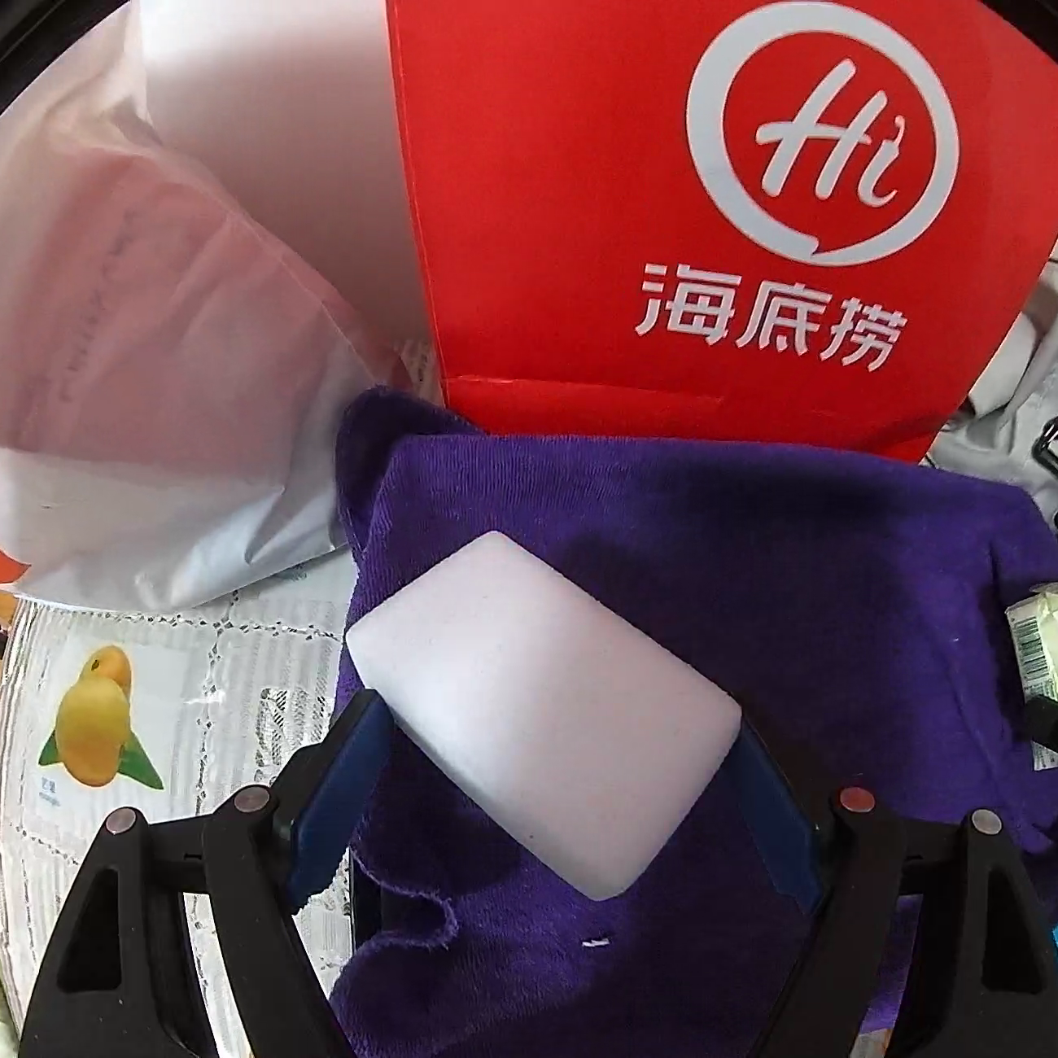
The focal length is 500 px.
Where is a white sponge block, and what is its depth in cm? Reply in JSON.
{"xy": [540, 715], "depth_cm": 8.9}
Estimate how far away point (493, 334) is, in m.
0.15
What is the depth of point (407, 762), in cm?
12.8
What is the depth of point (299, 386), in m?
0.14
